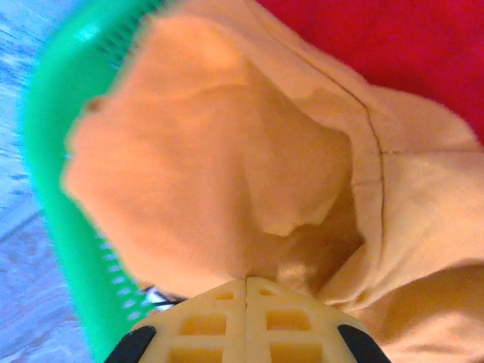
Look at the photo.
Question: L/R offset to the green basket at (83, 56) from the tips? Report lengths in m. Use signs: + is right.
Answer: -0.103

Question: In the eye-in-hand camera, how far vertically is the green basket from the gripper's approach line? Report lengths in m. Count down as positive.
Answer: -0.065

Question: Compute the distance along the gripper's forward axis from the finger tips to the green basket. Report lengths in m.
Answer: 0.136

